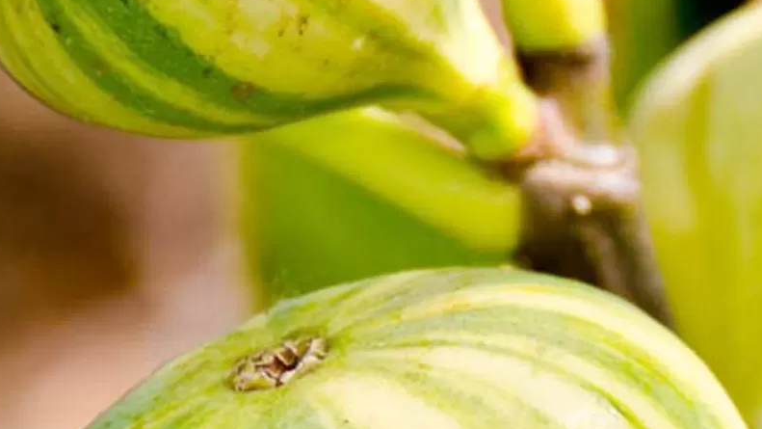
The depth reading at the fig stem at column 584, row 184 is 16.8 cm.
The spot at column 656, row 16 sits 24.8 cm from the camera.
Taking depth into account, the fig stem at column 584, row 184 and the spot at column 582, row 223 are 0.2 cm apart.
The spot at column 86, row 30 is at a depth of 14.9 cm.
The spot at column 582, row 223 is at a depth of 16.9 cm.
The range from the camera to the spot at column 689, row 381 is 15.2 cm.
